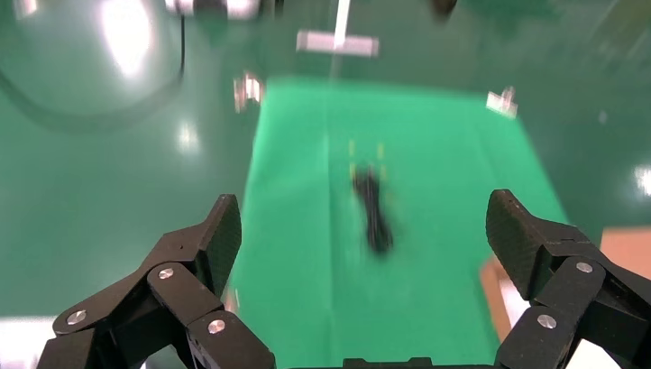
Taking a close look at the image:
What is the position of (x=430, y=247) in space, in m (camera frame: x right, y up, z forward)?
(0.166, -0.099, 0.616)

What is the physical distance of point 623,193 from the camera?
2.476 ft

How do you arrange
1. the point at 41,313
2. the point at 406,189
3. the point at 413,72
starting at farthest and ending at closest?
1. the point at 413,72
2. the point at 406,189
3. the point at 41,313

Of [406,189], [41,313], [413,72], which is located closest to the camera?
[41,313]

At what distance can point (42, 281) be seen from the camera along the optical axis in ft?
1.698

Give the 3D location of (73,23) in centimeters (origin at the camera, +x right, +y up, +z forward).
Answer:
(-54.1, 34.7, 85.4)

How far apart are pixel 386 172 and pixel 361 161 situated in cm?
4.9

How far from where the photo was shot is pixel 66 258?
1.774 ft

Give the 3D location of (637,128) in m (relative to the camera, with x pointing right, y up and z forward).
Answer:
(0.737, 0.132, 0.897)

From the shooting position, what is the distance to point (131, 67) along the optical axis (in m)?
0.791

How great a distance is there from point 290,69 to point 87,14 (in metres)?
0.471

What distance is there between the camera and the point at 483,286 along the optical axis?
22.98 inches

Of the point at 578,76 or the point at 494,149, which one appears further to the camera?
the point at 578,76

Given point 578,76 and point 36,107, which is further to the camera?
point 578,76

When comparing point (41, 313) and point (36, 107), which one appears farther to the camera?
point (36, 107)

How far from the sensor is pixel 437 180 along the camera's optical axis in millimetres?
700

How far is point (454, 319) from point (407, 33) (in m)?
0.745

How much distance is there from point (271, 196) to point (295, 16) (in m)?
0.564

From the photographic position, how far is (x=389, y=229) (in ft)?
2.061

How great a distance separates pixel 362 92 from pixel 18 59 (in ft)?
2.198

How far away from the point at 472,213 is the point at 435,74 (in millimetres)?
400

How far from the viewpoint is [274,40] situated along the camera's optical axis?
2.997ft

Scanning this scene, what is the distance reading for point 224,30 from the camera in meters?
0.909
